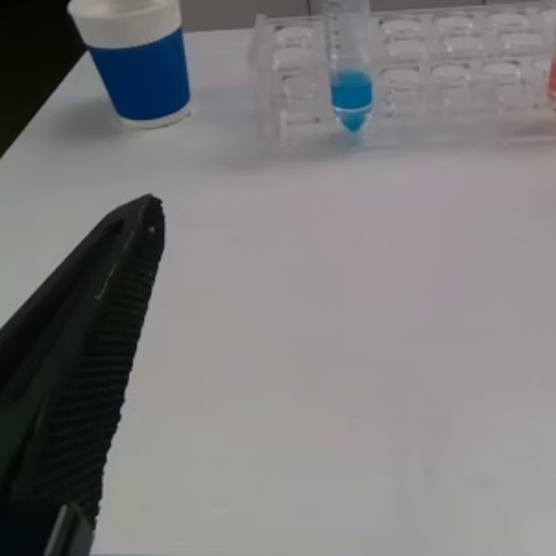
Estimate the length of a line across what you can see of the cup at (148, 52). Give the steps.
Physical size ~ 6.3 cm
Opposite edges: (94, 58), (184, 49)
Size in pixels = sqrt((184 - 94)**2 + (58 - 49)**2) = 90 px
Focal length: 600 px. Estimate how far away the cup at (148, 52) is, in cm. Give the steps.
Distance = focal length * physical size / size in pixels = 600 * 6.3 / 90 = 42.0 cm
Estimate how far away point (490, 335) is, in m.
0.291
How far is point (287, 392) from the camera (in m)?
0.273
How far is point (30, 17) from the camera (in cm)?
288.4
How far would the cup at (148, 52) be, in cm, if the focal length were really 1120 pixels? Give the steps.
Distance = focal length * physical size / size in pixels = 1120 * 6.3 / 90 = 78.4 cm
